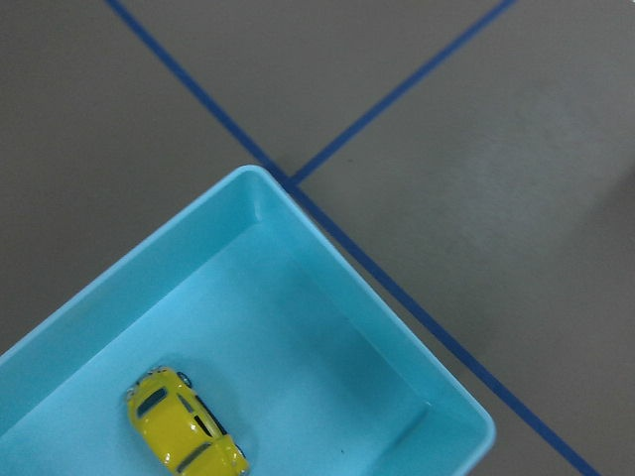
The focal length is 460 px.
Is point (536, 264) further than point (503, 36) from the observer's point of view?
No

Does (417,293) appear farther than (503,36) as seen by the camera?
No

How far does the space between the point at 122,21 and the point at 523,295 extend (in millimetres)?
460

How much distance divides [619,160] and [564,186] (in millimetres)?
64

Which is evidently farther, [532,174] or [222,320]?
[532,174]

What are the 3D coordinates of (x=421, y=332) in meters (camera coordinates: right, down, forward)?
(0.090, 0.084, 0.397)

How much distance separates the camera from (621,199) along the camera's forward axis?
1.410 ft

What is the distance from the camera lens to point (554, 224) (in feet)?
1.389

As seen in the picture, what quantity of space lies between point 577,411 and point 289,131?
35.3 centimetres

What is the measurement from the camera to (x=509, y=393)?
38.9cm

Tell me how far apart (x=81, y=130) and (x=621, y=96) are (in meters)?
0.522

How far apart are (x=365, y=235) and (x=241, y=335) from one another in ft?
0.457

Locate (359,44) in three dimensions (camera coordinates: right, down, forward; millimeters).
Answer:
(42, -191, 454)

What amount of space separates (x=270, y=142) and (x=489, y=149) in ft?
0.684

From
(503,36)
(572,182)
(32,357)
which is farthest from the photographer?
(503,36)

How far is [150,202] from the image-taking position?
0.406 m

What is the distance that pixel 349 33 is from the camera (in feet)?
1.496

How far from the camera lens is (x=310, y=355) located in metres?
0.383

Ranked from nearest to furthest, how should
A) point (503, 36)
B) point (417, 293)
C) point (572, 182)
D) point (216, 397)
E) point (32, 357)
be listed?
point (32, 357)
point (216, 397)
point (417, 293)
point (572, 182)
point (503, 36)

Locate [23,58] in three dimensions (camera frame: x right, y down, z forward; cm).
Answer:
(-28.1, -17.0, 43.4)

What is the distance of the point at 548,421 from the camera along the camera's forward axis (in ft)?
1.264

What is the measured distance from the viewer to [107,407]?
14.41 inches

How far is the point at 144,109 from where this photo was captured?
427 mm
